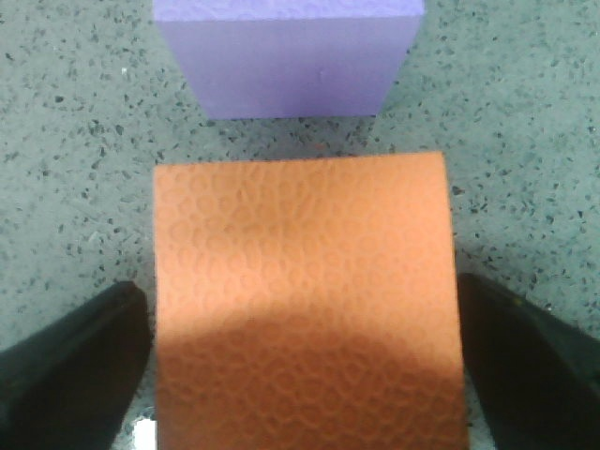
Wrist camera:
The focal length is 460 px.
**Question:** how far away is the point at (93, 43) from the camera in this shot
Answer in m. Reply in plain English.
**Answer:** From the viewpoint of this photo, the point at (93, 43) is 0.165 metres away.

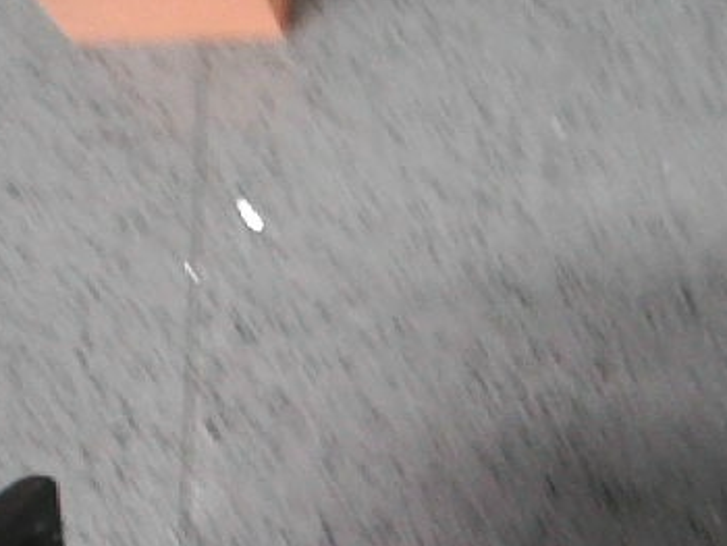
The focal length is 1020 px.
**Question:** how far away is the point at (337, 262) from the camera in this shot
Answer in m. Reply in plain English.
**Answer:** From the viewpoint of this photo, the point at (337, 262) is 0.263 metres away.

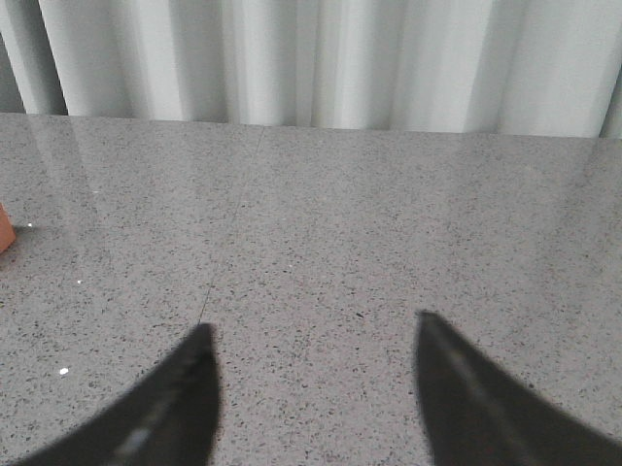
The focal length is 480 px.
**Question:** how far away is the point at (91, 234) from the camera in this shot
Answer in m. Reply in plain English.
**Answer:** From the viewpoint of this photo, the point at (91, 234) is 0.456 metres away.

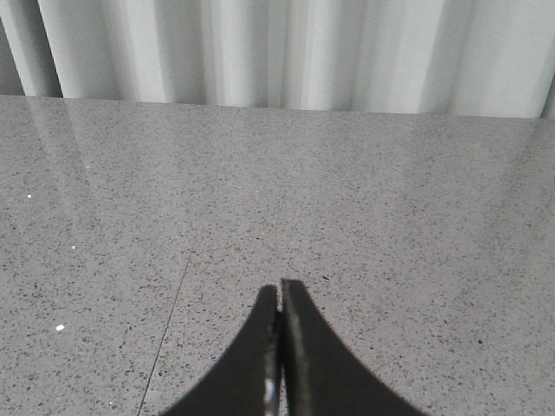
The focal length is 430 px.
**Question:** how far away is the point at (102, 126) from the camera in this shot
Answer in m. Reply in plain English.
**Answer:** From the viewpoint of this photo, the point at (102, 126) is 0.605 metres away.

